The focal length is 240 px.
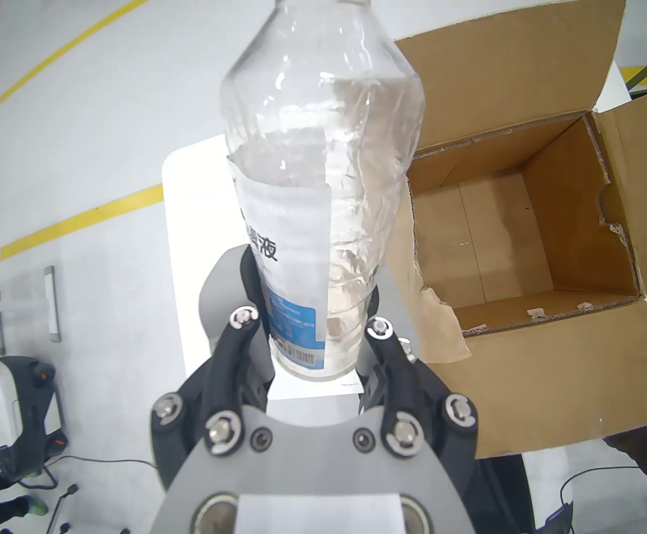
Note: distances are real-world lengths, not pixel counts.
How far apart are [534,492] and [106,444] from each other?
77.69 inches

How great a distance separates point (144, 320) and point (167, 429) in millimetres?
1502

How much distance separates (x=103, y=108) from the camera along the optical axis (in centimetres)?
141.0

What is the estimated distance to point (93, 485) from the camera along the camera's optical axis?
127.3 cm

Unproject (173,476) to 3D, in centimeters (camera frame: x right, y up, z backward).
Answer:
(-3.8, -5.5, -6.0)

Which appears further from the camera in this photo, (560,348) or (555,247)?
(555,247)

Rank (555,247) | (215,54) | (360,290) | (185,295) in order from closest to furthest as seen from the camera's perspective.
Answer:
(360,290) < (555,247) < (185,295) < (215,54)

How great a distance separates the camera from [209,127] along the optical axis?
49.58 inches

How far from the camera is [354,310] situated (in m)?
0.10

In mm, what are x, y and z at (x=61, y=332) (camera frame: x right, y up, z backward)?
(-1552, -390, -1371)

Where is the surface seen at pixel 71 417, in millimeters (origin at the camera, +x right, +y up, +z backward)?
(-1477, -901, -1327)

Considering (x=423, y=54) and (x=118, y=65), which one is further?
(x=118, y=65)

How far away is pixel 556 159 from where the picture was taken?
1.037ft

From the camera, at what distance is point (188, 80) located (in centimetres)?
130.2

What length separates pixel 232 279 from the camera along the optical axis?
4.30 inches

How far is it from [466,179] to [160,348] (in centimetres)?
147.0

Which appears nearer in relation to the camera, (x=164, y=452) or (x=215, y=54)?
(x=164, y=452)

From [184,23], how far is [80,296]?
1751mm

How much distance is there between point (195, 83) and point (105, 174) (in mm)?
753

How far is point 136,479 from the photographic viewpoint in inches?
48.02

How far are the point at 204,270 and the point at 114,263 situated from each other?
1.18m

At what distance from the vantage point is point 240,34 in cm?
125.5

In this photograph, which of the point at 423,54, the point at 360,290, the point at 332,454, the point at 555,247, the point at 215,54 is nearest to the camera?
the point at 332,454
